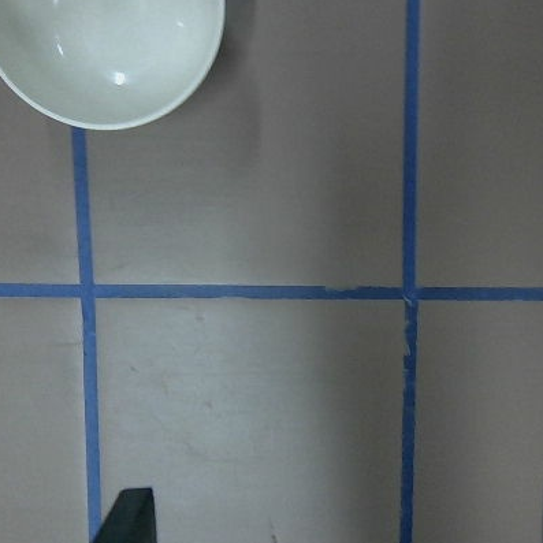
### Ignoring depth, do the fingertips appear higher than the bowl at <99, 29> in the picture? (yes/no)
No.

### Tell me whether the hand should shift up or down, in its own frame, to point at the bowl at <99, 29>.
Up.

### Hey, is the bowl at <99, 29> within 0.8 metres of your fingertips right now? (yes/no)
Yes.

